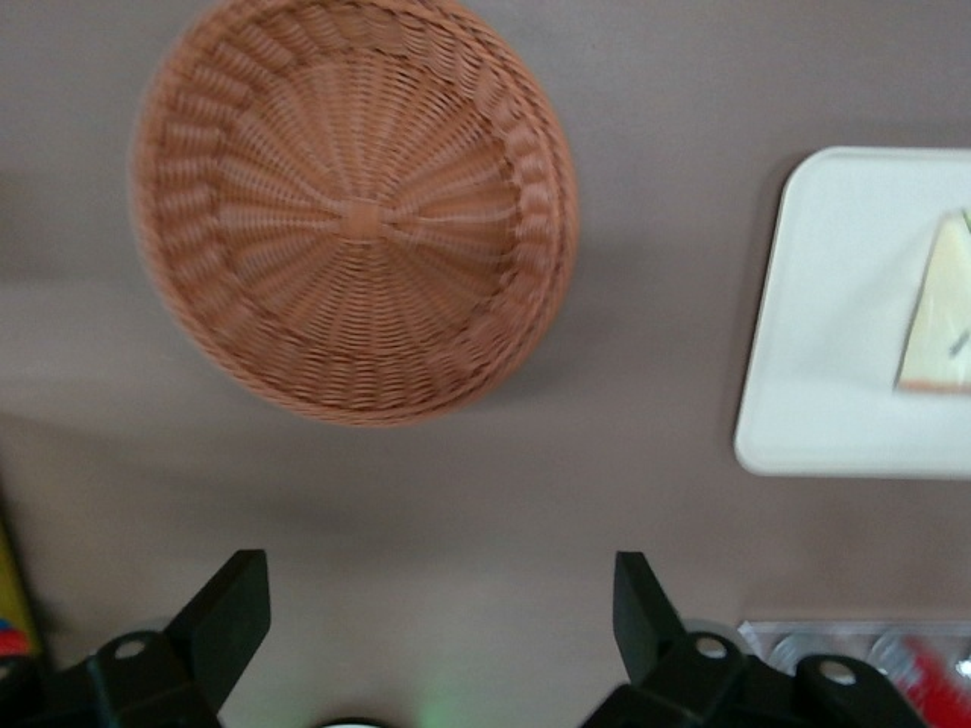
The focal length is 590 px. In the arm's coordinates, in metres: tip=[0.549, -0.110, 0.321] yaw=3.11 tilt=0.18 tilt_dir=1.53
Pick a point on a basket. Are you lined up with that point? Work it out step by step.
Basket: pixel (355, 185)
Where the gripper would land: (471, 305)
Offset right in the picture ≈ -0.082 m
Offset up in the picture ≈ 0.089 m
Picture right, in the arm's axes = (cos(yaw), sin(yaw)) = (cos(3.11), sin(3.11)) = (-1.000, 0.032)
Picture up, in the arm's axes = (-sin(yaw), cos(yaw)) = (-0.032, -1.000)
Move = offset right · picture right + offset up · picture up = -0.082 · (-1.000, 0.032) + 0.089 · (-0.032, -1.000) = (0.079, -0.092) m
New position = tip + move = (0.549, -0.110) + (0.079, -0.092) = (0.628, -0.202) m
Distance to move = √(0.079² + (-0.092)²) = 0.121 m
Lined up (within 0.02 m)? 0.121 ≥ 0.02, so no
